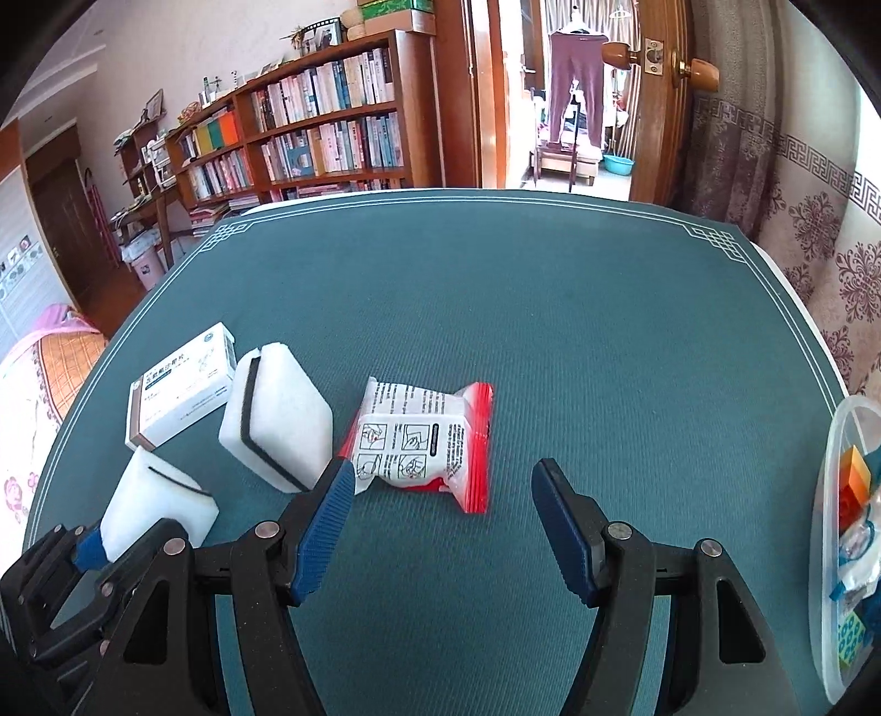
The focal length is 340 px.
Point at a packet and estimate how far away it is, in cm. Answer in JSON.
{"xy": [424, 440], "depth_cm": 13.5}
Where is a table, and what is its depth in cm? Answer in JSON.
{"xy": [551, 309], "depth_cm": 21.6}
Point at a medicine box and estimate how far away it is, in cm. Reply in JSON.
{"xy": [182, 388], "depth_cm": 17.6}
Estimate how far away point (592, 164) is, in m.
2.376
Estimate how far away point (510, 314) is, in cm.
21.6
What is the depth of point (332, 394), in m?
0.189
